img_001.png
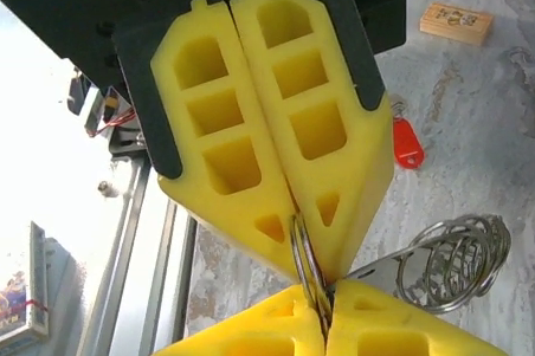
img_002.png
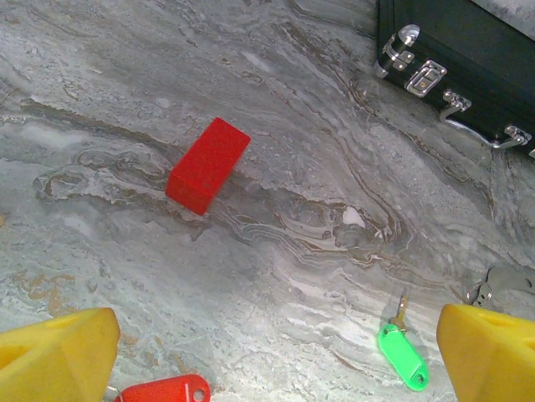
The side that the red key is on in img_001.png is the right.
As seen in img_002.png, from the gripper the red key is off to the left.
